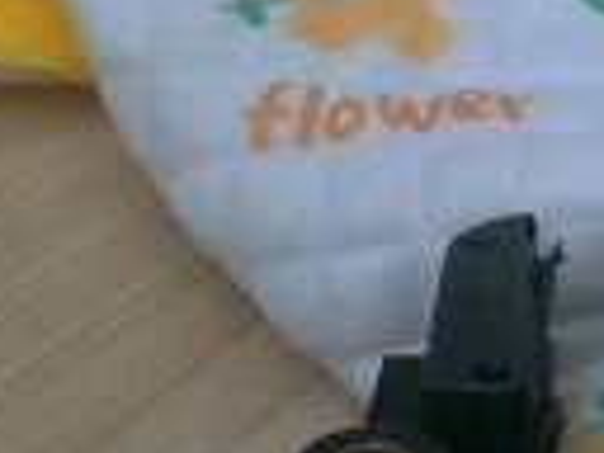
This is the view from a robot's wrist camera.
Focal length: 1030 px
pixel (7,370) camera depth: 13cm
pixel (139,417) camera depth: 12cm
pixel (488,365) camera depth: 7cm
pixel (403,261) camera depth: 10cm
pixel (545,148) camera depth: 10cm
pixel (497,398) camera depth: 7cm
